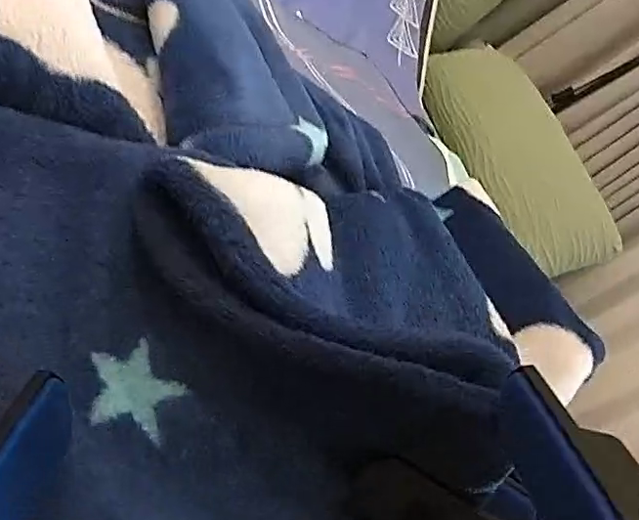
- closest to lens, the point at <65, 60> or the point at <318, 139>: the point at <65, 60>
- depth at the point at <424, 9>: 40.2 inches
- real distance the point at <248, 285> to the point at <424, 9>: 40.2 inches
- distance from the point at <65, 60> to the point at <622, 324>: 51.7 inches
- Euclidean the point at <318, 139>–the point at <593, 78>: 50.4 inches
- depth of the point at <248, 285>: 5.3 inches
